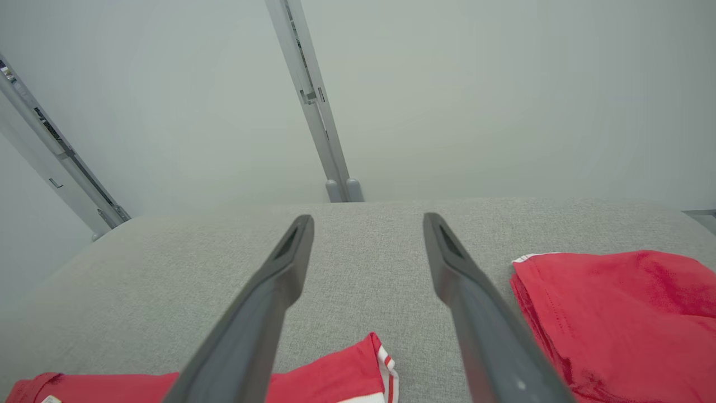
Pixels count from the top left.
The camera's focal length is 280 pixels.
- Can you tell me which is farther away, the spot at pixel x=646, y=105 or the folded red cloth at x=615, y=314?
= spot at pixel x=646, y=105
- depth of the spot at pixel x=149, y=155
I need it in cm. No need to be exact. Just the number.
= 97
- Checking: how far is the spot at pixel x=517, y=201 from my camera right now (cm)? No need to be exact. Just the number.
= 40
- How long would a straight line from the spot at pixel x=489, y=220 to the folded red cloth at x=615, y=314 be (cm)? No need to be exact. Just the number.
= 19
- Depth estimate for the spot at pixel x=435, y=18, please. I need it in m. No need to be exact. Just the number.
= 0.55
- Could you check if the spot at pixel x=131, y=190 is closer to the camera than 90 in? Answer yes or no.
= yes
